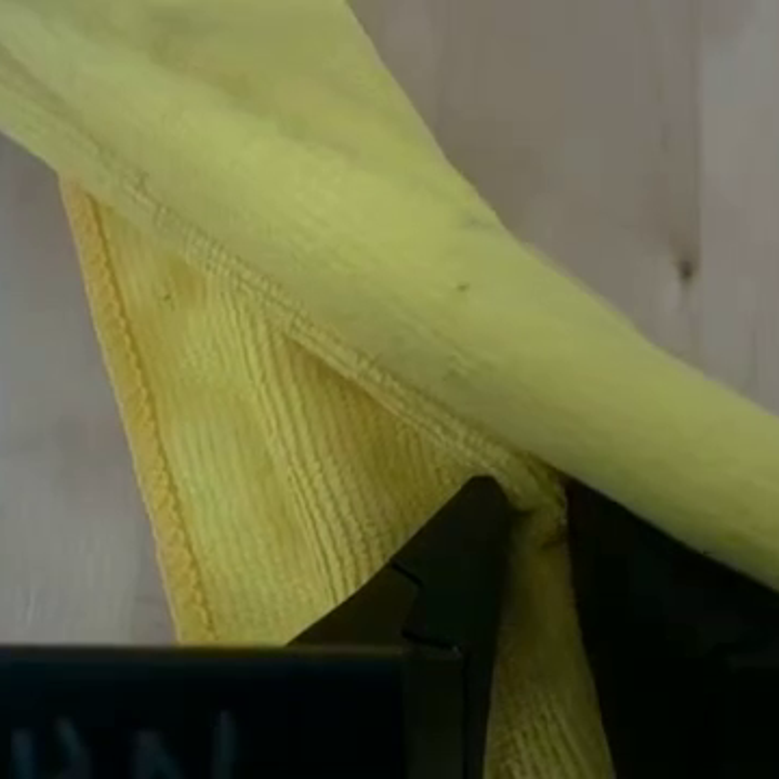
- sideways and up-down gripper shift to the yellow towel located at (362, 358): 3 centimeters to the left / 2 centimeters up
